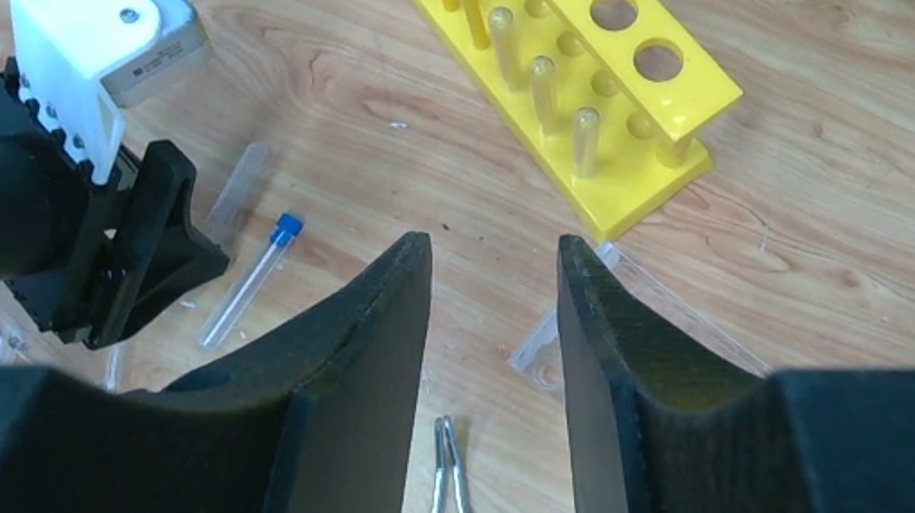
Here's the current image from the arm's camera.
Which side of the gripper, left or right, faces away from the blue cap located at (289, 226) in the camera image?
=> right
Suppose a robot drags the yellow holed tube rack located at (625, 128) a little to the left. Relative to the image, is that away from the centre or toward the centre?
=> toward the centre
